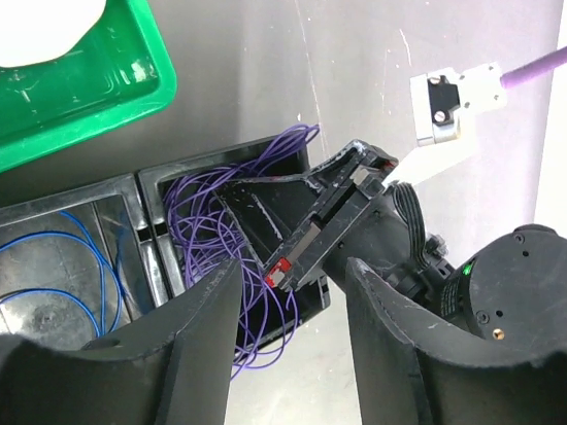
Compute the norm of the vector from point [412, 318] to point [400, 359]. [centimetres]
About 1.8 cm.
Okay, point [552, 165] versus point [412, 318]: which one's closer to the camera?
Point [412, 318].
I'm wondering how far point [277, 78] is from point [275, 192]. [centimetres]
About 13.9 cm.
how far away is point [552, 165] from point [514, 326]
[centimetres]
About 74.9 cm.
